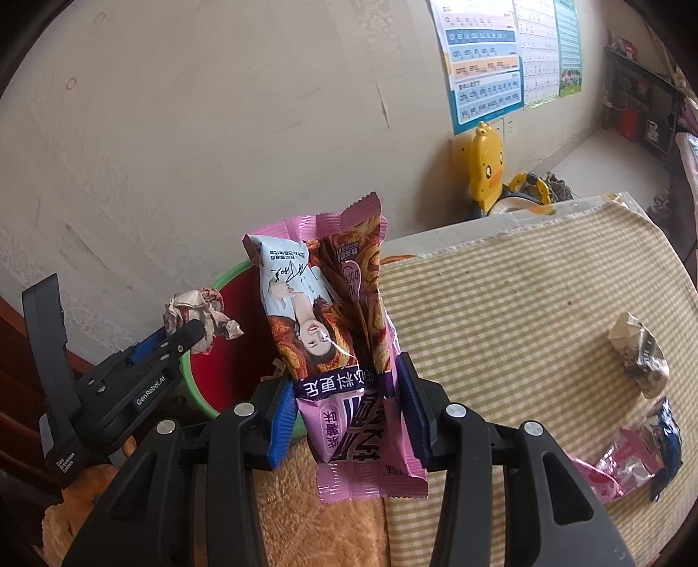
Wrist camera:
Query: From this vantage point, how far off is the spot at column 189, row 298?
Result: About 194 mm from the camera.
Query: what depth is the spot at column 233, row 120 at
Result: It's about 317 mm away.
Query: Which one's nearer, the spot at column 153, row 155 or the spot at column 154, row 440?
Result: That would be the spot at column 154, row 440.
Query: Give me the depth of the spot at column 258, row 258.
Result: Its depth is about 103 mm.
